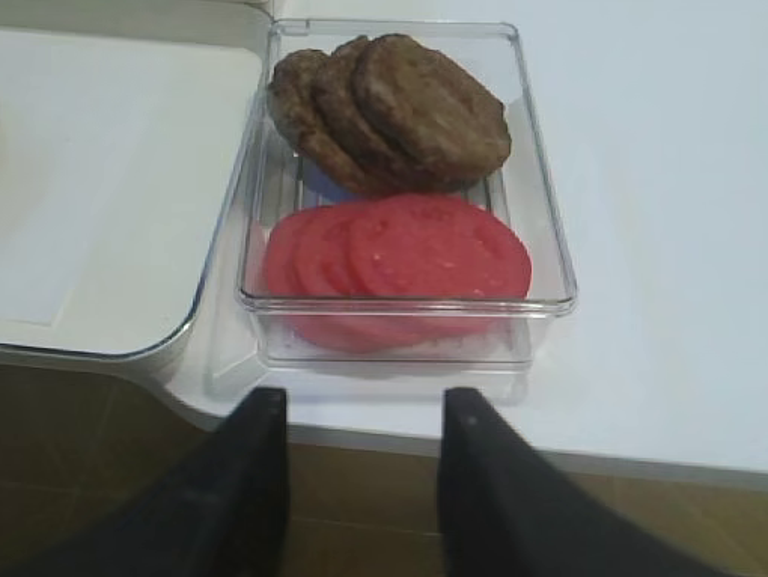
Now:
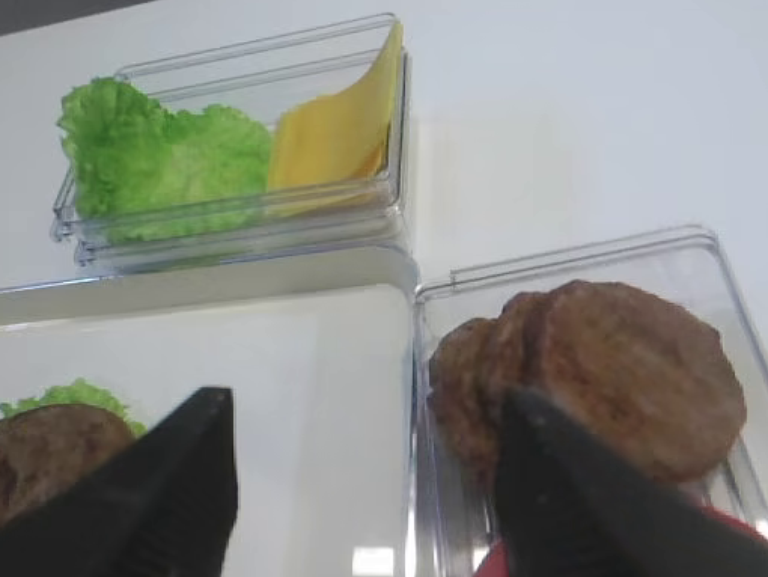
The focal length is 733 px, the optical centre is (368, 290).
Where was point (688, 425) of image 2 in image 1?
[466, 138]
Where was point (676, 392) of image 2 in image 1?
[463, 122]
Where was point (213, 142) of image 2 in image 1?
out of view
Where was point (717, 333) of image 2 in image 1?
[502, 105]
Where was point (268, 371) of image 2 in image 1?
[122, 88]
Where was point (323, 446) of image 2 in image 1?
[162, 145]
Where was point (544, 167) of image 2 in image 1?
[398, 4]
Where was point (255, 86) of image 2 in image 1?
out of view
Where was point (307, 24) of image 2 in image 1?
out of view
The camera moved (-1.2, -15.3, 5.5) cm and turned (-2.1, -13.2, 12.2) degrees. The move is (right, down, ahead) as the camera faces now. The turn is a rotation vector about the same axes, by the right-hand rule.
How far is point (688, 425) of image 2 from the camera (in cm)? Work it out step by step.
Same point in image 1: (466, 138)
Lens distortion: small
Corrected for the turn = (466, 138) rotated by (2.1, 13.2, -12.2) degrees = (606, 64)
Parallax in y = 64 - 425 = -361 px
Pixels from centre = 64 - 290 = -226 px
Depth = (focal length * move down - pixels from centre * move ahead) / parallax = (733 * (-15.3) - (-226) * 5.5) / (-361) = (-11214.9 - (-1243)) / (-361) = -9971.9 / (-361) = 27.6 cm
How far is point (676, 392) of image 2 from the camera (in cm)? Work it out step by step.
Same point in image 1: (463, 122)
Lens distortion: small
Corrected for the turn = (463, 122) rotated by (2.1, 13.2, -12.2) degrees = (600, 48)
Parallax in y = 48 - 392 = -344 px
Pixels from centre = 48 - 290 = -242 px
Depth = (focal length * move down - pixels from centre * move ahead) / parallax = (733 * (-15.3) - (-242) * 5.5) / (-344) = (-11214.9 - (-1331)) / (-344) = -9883.9 / (-344) = 28.7 cm
